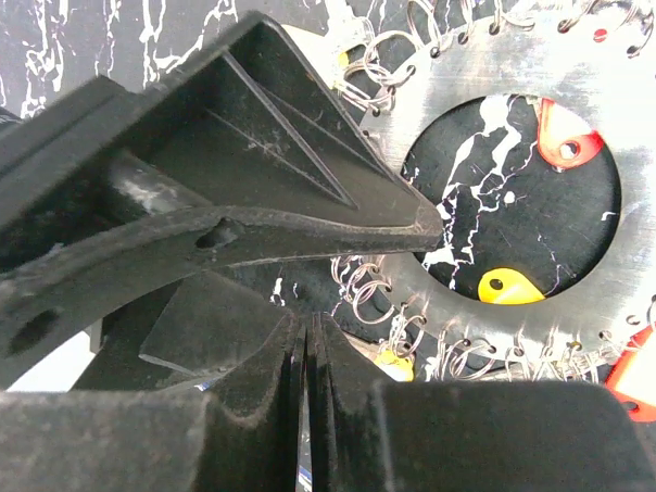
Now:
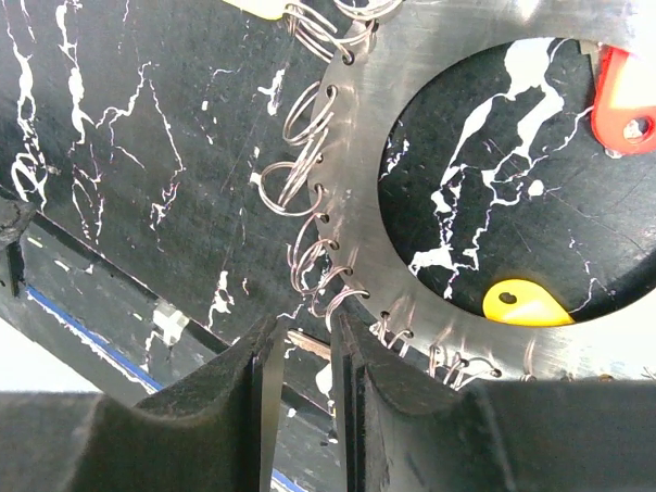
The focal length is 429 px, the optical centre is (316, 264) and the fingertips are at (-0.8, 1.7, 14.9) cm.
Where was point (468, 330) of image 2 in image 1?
[468, 313]
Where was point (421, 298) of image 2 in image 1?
[432, 289]
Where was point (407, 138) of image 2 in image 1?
[418, 166]
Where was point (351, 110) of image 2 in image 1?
[378, 146]
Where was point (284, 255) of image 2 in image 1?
[327, 261]
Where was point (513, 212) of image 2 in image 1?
[495, 216]
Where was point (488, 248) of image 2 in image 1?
[479, 245]
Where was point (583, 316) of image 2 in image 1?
[555, 296]
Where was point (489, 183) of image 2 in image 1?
[476, 195]
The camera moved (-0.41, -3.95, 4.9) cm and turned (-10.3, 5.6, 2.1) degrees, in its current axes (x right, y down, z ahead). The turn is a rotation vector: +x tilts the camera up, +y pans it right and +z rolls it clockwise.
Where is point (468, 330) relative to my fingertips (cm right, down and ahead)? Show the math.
Match in image 1: (468, 313)
Lens distortion: small
With the camera's turn undone = (468, 313) rotated by (10.3, -5.6, -2.1) degrees = (422, 231)
Shift in y = 231 - 330 = -99 px
Pixels from centre = 231 - 264 = -33 px
Depth = (focal length × move down - pixels from centre × move ahead) / shift = (429 × (-3.95) - (-33) × 4.9) / (-99) = (-1694.55 - (-161.7)) / (-99) = -1532.85 / (-99) = 15.5 cm
Right of the camera = (x - centre x) × depth / focal length = (468 - 316) × 15.5 / 429 = 5.5 cm
Down from the camera = (y - centre y) × depth / focal length = (330 - 264) × 15.5 / 429 = 2.4 cm
Offset = (right, down, depth) - fingertips = (5.5, 2.4, 15.5) - (-0.8, 1.7, 14.9) = (6.3, 0.7, 0.6) cm
Would the fingertips close on that exact spot? no
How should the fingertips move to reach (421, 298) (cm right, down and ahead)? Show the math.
Match in image 1: (432, 289)
Lens distortion: small
With the camera's turn undone = (432, 289) rotated by (10.3, -5.6, -2.1) degrees = (388, 208)
Shift in y = 208 - 298 = -90 px
Pixels from centre = 208 - 264 = -56 px
Depth = (focal length × move down - pixels from centre × move ahead) / shift = (429 × (-3.95) - (-56) × 4.9) / (-90) = (-1694.55 - (-274.4)) / (-90) = -1420.15 / (-90) = 15.8 cm
Right of the camera = (x - centre x) × depth / focal length = (421 - 316) × 15.8 / 429 = 3.9 cm
Down from the camera = (y - centre y) × depth / focal length = (298 - 264) × 15.8 / 429 = 1.3 cm
Offset = (right, down, depth) - fingertips = (3.9, 1.3, 15.8) - (-0.8, 1.7, 14.9) = (4.7, -0.4, 0.9) cm
Would the fingertips close on that exact spot? maybe
